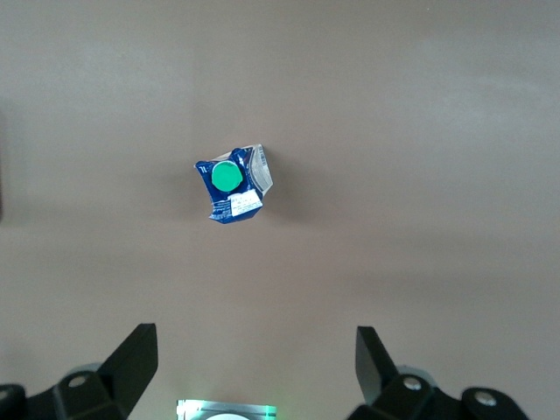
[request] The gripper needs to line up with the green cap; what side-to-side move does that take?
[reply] 4.8 centimeters left.
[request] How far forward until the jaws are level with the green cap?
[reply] Close to 21.8 centimeters.
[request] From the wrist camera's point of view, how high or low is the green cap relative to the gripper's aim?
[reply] I'd say 7.5 centimeters up.
